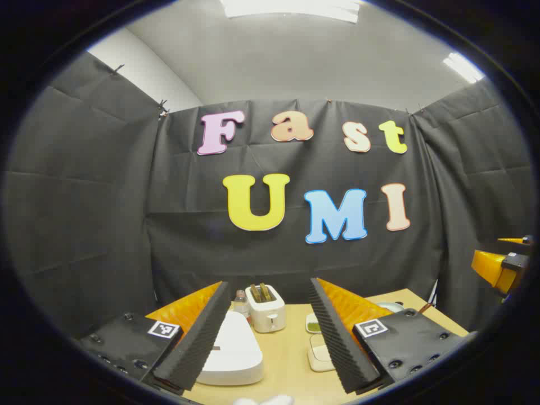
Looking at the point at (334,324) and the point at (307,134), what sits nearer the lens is the point at (334,324).
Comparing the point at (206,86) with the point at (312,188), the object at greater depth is the point at (206,86).
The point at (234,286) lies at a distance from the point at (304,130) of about 1121 millimeters.
